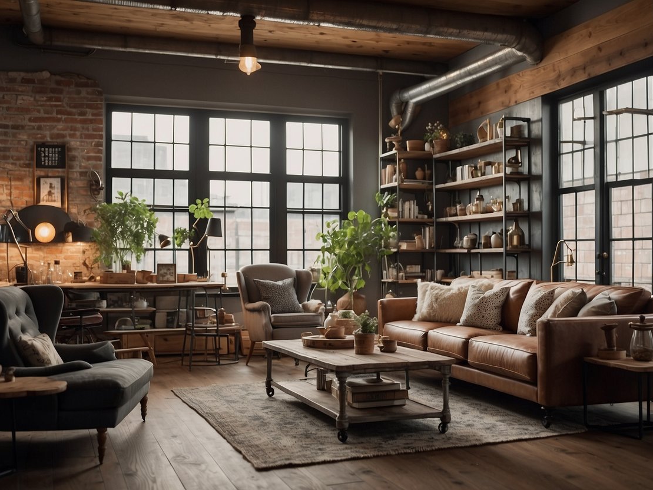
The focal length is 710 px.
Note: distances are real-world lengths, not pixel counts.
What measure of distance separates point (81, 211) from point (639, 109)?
5.82m

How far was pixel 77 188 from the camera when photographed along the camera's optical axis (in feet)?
26.2

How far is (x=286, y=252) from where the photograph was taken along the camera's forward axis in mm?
9040

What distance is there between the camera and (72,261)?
7866mm

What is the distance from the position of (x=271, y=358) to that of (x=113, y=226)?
296cm

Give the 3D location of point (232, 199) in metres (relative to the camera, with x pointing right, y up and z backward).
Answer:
(-1.18, 0.57, -8.89)

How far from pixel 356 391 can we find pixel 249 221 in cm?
480

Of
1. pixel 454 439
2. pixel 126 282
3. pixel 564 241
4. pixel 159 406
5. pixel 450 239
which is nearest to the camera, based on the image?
pixel 454 439

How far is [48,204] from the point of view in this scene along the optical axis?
783cm

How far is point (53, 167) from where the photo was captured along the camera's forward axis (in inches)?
310

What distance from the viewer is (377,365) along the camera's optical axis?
426cm

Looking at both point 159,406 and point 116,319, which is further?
point 116,319

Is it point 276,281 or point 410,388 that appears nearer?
point 410,388

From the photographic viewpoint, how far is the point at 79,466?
377 cm

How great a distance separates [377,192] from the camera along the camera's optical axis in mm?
9248

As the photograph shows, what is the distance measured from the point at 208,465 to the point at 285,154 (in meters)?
5.84

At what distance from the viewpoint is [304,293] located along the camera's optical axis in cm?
812

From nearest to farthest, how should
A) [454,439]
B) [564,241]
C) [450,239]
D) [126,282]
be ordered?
[454,439]
[564,241]
[126,282]
[450,239]

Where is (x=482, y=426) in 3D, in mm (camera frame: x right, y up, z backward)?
(996, -1156, -4529)

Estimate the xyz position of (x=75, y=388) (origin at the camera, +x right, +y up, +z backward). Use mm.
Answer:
(-1351, -770, -3818)

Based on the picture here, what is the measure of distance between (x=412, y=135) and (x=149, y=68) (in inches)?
133

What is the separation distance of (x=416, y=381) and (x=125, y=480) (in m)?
3.32

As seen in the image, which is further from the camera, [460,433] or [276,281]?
[276,281]
